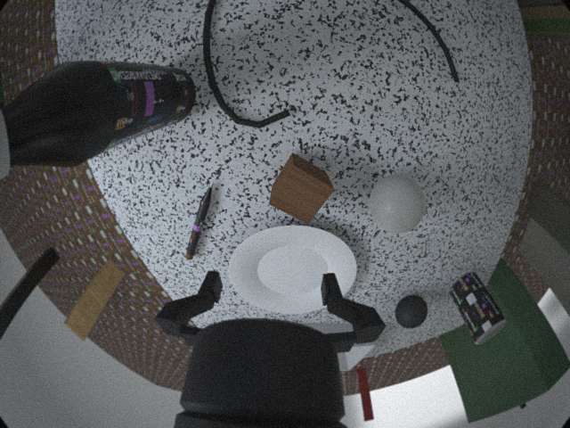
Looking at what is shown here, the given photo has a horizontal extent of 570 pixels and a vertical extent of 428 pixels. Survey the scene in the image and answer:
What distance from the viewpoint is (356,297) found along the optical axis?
11.93 inches

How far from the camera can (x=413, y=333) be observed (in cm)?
38.5

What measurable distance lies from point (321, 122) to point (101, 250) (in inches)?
65.70

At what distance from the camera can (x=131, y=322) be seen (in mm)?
1655

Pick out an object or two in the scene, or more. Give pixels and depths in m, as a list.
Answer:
- plate [289,267]: 0.265 m
- ball [397,203]: 0.164 m
- bottle [90,111]: 0.060 m
- cube [300,189]: 0.173 m
- pen [199,223]: 0.226 m
- can [477,308]: 0.227 m

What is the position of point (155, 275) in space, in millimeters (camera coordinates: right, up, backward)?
(-205, -98, -292)

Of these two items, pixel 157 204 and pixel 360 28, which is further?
pixel 157 204

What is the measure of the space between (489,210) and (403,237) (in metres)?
0.16

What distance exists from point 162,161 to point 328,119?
0.17 metres

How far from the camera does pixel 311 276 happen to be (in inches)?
10.75

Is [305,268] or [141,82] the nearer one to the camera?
[141,82]

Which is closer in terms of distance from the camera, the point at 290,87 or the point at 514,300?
the point at 290,87

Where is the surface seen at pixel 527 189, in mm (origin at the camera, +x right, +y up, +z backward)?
(1702, 172, -823)

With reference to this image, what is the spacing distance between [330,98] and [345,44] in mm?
54

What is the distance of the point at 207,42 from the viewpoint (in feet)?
0.45

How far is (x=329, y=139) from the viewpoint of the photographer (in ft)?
0.62

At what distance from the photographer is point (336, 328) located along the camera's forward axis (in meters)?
0.33

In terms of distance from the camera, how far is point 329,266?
10.30 inches
